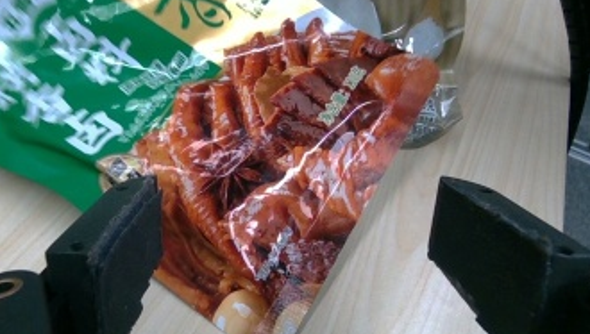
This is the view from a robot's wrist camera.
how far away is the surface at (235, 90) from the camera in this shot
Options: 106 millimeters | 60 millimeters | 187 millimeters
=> 187 millimeters
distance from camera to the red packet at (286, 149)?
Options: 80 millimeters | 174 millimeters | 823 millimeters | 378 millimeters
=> 174 millimeters
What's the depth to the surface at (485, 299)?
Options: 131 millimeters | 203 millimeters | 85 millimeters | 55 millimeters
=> 85 millimeters
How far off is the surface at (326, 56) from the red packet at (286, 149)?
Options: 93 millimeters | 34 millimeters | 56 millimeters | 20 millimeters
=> 56 millimeters
